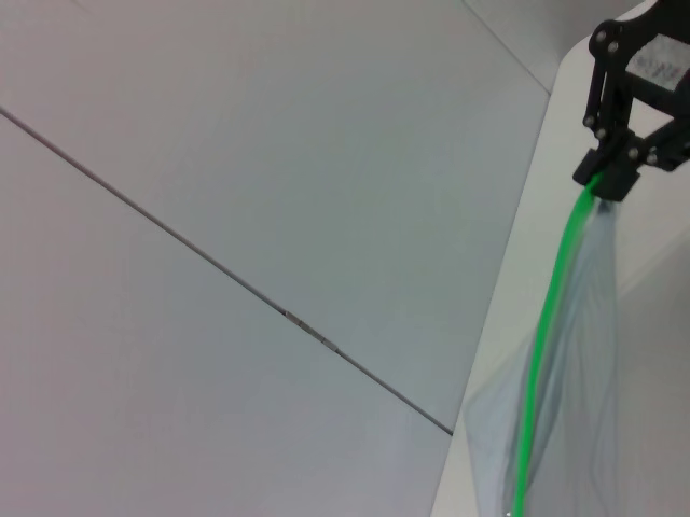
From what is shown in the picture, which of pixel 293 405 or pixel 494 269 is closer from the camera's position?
pixel 293 405

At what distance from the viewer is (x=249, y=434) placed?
1.331 feet

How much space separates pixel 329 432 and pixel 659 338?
212 millimetres

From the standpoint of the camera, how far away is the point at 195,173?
0.421 metres

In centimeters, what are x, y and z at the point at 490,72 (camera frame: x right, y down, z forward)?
(14.5, -18.1, 63.1)

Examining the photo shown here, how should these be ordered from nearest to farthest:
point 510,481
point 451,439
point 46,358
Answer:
point 46,358
point 510,481
point 451,439

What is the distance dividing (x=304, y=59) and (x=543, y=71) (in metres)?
0.305

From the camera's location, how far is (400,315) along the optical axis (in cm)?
49.7

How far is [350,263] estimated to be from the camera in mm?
480

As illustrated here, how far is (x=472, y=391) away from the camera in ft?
1.631

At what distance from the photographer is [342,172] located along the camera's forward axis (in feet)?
1.617

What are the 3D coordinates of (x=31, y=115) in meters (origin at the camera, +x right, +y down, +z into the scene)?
(-0.169, -0.081, 0.367)

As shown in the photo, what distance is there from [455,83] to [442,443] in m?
0.315

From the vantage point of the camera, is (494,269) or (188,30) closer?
(188,30)

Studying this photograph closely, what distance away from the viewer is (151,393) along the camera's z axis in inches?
14.75

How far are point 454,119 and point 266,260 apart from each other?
243 mm

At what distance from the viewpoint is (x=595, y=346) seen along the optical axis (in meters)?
0.424

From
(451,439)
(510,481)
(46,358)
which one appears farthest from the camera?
(451,439)

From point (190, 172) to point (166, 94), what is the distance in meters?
0.052

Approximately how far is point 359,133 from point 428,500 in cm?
27.8

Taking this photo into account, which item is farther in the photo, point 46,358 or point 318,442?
point 318,442

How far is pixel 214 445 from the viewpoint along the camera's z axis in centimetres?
39.1

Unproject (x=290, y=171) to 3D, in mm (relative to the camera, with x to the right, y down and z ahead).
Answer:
(-33, -64, 466)
